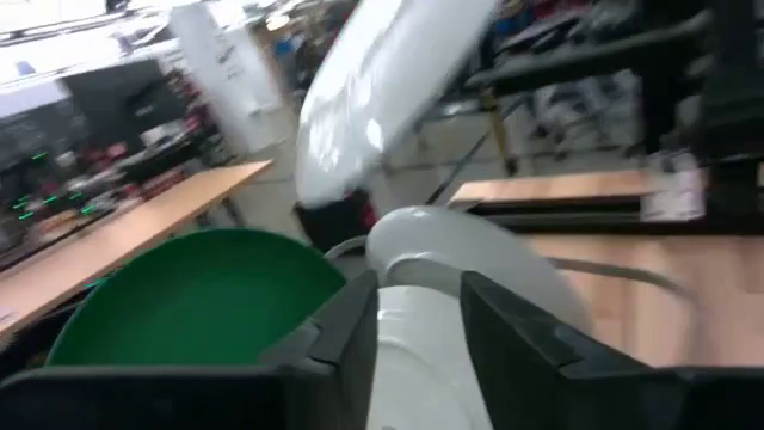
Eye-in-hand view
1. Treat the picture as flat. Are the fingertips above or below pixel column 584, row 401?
above
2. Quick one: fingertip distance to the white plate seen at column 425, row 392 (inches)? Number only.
6.3
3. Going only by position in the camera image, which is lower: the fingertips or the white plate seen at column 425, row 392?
the white plate seen at column 425, row 392
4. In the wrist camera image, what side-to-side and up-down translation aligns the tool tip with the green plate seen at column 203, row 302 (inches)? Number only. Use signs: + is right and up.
(-6.6, -5.0)
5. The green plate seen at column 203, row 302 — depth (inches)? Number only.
13.1
